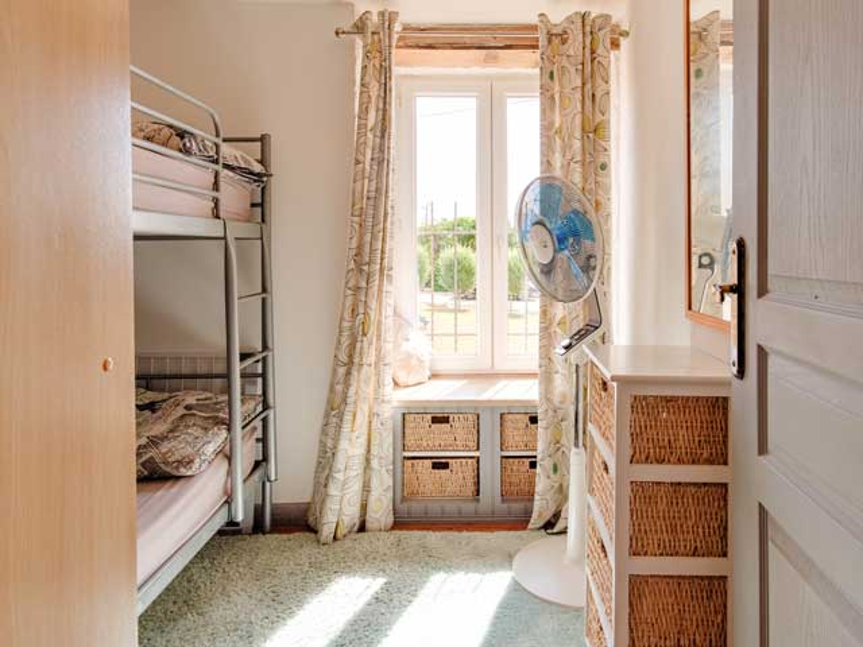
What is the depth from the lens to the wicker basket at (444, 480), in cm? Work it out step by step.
Opposite edges: (401, 478), (478, 477)
Physical span parallel to the image plane ≈ 35.9 cm
Apparent span = sqrt((478 - 401)^2 + (478 - 477)^2) = 77 px
Focal length ≈ 610 px
Distance from the camera = focal length * physical span / apparent span = 610 * 35.9 / 77 = 284.4 cm
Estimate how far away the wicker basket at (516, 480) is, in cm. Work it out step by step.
Opposite edges: (518, 456), (518, 499)
Physical span parallel to the image plane ≈ 20.1 cm
Apparent span = 499 - 456 = 43 px
Distance from the camera = focal length * physical span / apparent span = 610 * 20.1 / 43 = 285.1 cm
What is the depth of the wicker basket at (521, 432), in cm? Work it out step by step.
Opposite edges: (518, 412), (518, 451)
Physical span parallel to the image plane ≈ 18.1 cm
Apparent span = 451 - 412 = 39 px
Distance from the camera = focal length * physical span / apparent span = 610 * 18.1 / 39 = 283.1 cm
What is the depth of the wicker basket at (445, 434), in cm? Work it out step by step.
Opposite edges: (402, 432), (478, 432)
Physical span parallel to the image plane ≈ 35.3 cm
Apparent span = 478 - 402 = 76 px
Distance from the camera = focal length * physical span / apparent span = 610 * 35.3 / 76 = 283.3 cm
